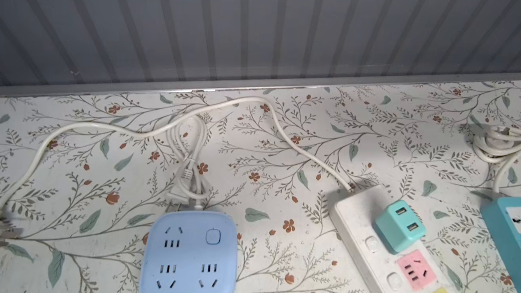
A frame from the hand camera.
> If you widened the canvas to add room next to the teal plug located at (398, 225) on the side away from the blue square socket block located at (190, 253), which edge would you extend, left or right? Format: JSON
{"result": "right"}
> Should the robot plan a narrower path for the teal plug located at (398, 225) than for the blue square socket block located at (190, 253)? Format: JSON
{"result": "yes"}
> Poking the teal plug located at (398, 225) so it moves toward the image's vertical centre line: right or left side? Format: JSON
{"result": "right"}
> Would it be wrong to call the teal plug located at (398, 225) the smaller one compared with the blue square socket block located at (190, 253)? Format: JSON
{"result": "no"}
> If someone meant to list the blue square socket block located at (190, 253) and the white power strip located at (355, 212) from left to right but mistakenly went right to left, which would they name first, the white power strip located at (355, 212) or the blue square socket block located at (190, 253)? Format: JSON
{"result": "the white power strip"}
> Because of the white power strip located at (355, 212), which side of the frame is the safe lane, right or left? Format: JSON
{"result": "left"}
